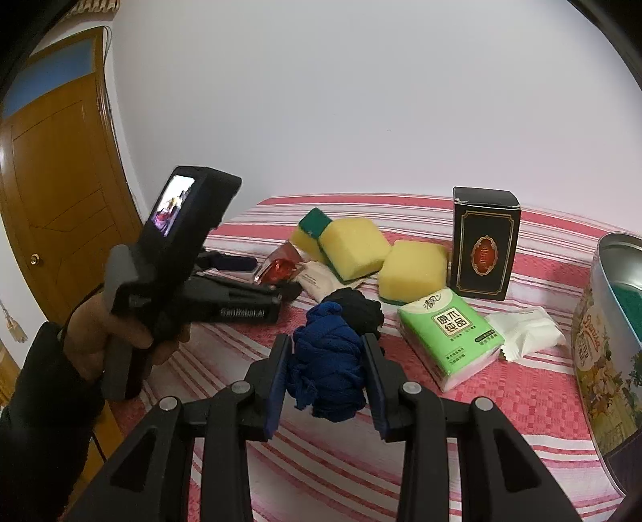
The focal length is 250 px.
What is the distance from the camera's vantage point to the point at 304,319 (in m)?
0.239

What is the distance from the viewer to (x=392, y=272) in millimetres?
214

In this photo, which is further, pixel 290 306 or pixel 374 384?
pixel 290 306

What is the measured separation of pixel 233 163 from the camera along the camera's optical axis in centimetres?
70.0

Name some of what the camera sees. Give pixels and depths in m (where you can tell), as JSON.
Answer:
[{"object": "red emblem", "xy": [486, 249], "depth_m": 0.179}, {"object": "black balled-up cloth", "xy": [359, 307], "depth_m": 0.181}, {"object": "white wrapped packet", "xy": [526, 329], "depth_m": 0.140}, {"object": "printed metal tin", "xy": [602, 353]}, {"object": "green tissue pack", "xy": [452, 337], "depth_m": 0.148}]

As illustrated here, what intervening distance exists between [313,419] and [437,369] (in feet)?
0.296

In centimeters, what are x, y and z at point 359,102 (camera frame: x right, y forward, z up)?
(7.2, 42.1, 35.9)

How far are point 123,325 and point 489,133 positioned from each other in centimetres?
55.0

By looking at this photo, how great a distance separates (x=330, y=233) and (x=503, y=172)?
1.269 ft

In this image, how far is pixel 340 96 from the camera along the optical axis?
43.0 cm

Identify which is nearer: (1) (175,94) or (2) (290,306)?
(2) (290,306)

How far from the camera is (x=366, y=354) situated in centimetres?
10.1

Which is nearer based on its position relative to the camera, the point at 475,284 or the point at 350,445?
the point at 350,445

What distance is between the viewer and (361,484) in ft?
0.349

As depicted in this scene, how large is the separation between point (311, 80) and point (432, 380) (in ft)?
1.935

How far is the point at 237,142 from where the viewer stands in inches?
25.31

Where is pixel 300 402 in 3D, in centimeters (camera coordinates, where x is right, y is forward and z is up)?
(-1.1, 10.0, -5.6)

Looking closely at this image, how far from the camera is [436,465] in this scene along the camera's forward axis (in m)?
0.044
